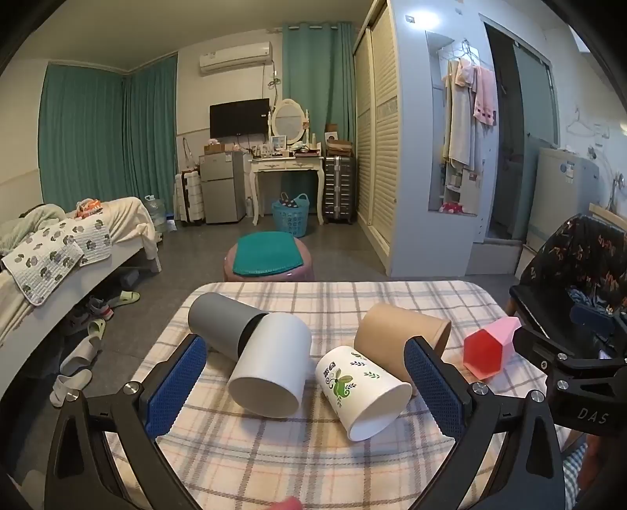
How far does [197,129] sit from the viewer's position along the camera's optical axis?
96.51 inches

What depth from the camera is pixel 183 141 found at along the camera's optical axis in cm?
253.5

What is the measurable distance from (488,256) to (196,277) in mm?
2110

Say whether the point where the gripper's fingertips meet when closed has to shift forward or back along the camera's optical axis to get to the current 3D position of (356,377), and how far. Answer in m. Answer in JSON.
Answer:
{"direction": "forward", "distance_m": 0.062}

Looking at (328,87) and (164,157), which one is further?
(164,157)

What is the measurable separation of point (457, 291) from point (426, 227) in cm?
106.5

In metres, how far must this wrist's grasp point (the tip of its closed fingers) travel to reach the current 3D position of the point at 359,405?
0.093

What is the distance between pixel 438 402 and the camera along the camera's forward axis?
69 mm

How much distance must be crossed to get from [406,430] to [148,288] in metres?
1.697

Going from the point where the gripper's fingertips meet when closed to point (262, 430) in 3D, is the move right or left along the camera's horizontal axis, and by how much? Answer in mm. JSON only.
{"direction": "left", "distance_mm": 42}

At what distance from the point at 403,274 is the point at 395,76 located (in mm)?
1261

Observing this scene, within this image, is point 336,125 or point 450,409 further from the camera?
point 336,125

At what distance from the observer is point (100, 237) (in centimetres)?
95.6

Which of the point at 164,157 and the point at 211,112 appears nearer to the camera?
the point at 211,112

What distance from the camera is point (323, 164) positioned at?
2.259m

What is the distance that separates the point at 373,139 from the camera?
177.6cm

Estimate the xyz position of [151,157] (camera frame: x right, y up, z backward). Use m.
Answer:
(-2.164, 1.572, -2.624)

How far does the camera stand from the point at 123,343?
933 mm

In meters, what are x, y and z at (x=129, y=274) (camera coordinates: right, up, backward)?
(-1.284, -0.039, -1.434)

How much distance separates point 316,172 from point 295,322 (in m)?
2.481

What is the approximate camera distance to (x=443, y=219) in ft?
4.251

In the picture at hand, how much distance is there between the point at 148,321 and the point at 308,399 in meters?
1.239

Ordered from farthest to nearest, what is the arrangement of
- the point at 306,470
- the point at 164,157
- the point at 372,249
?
the point at 164,157
the point at 372,249
the point at 306,470

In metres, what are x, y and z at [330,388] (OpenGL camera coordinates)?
(0.024, -0.111, -0.203)

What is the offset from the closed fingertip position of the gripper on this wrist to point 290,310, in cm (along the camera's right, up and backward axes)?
(-2.2, -3.2, -25.0)

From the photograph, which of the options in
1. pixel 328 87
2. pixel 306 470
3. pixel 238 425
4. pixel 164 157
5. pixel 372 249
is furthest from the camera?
pixel 164 157

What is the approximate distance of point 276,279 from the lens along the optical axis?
0.588m
